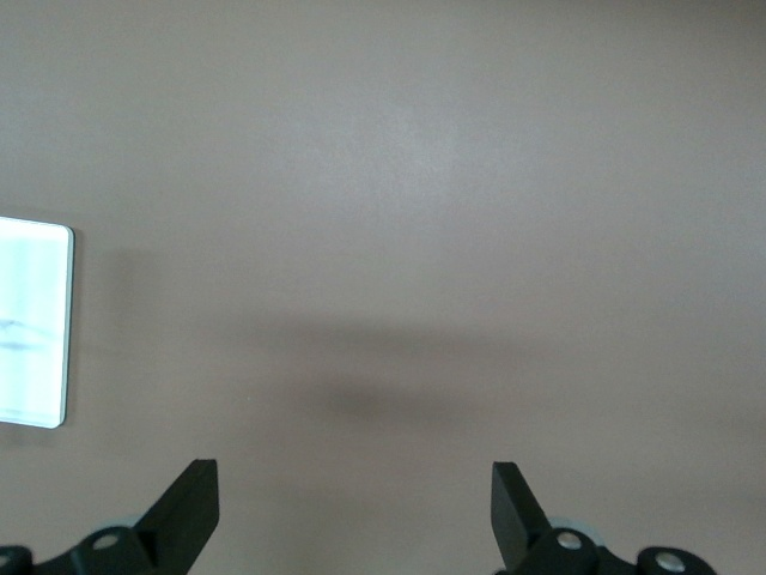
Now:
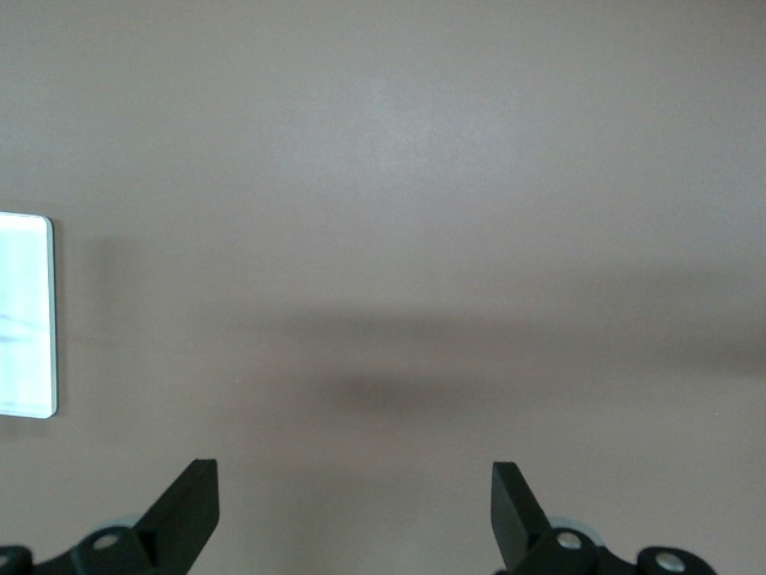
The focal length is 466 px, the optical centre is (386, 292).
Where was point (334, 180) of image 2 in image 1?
[357, 204]
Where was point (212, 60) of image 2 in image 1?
[243, 82]
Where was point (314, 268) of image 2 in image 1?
[332, 290]
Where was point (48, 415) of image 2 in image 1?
[55, 424]
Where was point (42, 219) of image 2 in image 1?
[64, 229]
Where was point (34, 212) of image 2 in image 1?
[56, 222]
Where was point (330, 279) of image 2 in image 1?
[348, 301]
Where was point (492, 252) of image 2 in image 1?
[509, 281]
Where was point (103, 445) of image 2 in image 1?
[109, 457]
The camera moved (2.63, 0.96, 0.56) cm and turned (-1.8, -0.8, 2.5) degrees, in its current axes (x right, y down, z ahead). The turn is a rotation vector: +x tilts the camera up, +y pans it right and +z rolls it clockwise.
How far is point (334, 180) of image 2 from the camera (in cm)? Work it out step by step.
In image 1: (357, 204)
Lens distortion: small
Corrected for the turn = (357, 204) rotated by (1.8, 0.8, -2.5) degrees = (359, 190)
Shift in x = 359 − 334 = 25 px
Pixels from centre = 359 − 386 = -27 px
Depth = (focal length × move right − pixels from centre × move ahead) / shift = (466 × 2.63 − (-27) × 0.56) / 25 = (1225.58 − (-15.12)) / 25 = 1240.7 / 25 = 49.6 cm
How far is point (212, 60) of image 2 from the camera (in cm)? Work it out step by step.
In image 1: (243, 82)
Lens distortion: small
Corrected for the turn = (243, 82) rotated by (1.8, 0.8, -2.5) degrees = (239, 72)
Shift in x = 239 − 212 = 27 px
Pixels from centre = 239 − 386 = -147 px
Depth = (focal length × move right − pixels from centre × move ahead) / shift = (466 × 2.63 − (-147) × 0.56) / 27 = (1225.58 − (-82.32)) / 27 = 1307.9 / 27 = 48.4 cm
